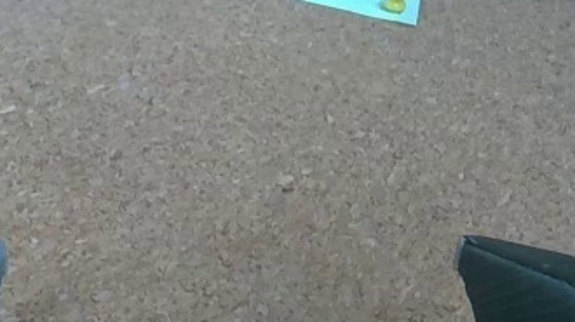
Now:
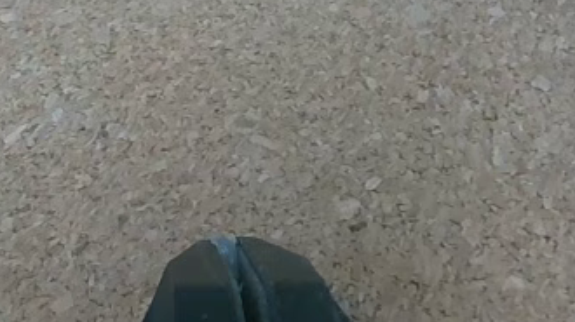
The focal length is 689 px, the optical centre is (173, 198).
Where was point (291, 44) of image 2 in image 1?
[288, 84]
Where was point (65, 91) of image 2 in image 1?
[133, 73]
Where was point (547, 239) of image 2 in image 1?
[401, 226]
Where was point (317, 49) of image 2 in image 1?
[304, 92]
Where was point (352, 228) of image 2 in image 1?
[283, 190]
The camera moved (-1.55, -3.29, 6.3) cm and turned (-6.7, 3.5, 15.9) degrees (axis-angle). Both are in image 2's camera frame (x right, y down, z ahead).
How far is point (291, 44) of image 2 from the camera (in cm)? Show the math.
Same point in image 1: (288, 84)
Lens distortion: small
With the camera's turn undone = (288, 84) rotated by (6.7, -3.5, -15.9) degrees = (201, -21)
Parallax in x = 201 - 291 = -90 px
Pixels from centre = 201 - 173 = 28 px
Depth = (focal length × move right - pixels from centre × move ahead) / parallax = (689 × (-1.55) - 28 × 6.3) / (-90) = (-1067.95 - 176.4) / (-90) = -1244.35 / (-90) = 13.8 cm
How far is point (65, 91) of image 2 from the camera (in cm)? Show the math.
Same point in image 1: (133, 73)
Lens distortion: small
With the camera's turn undone = (133, 73) rotated by (6.7, -3.5, -15.9) degrees = (44, 10)
Parallax in y = 10 - 91 = -81 px
Pixels from centre = 10 - 198 = -188 px
Depth = (focal length × move down - pixels from centre × move ahead) / parallax = (689 × (-3.29) - (-188) × 6.3) / (-81) = (-2266.81 - (-1184.4)) / (-81) = -1082.41 / (-81) = 13.4 cm
